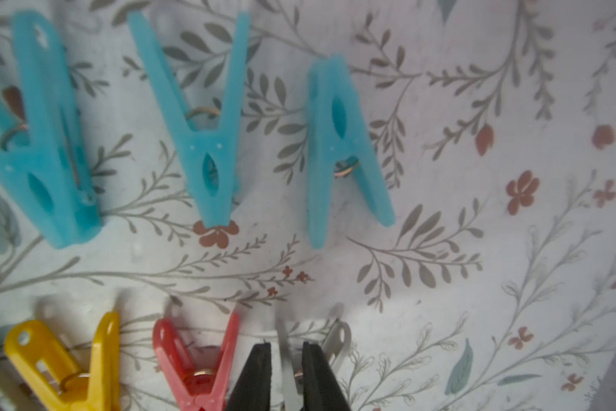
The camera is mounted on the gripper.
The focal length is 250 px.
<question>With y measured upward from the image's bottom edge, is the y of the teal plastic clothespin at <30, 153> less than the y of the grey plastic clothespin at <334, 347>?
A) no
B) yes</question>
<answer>A)</answer>
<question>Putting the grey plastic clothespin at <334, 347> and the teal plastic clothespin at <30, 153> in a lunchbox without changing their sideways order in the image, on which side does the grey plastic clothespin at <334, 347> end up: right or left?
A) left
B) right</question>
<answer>B)</answer>
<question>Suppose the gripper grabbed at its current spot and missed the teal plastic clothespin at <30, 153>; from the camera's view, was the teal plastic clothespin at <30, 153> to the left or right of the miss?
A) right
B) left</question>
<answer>B)</answer>
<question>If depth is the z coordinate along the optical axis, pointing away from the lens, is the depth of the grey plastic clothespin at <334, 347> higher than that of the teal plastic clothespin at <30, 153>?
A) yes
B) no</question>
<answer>A)</answer>
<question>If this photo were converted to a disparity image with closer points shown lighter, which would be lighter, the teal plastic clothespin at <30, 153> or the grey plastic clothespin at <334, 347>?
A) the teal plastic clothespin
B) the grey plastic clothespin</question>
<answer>A)</answer>
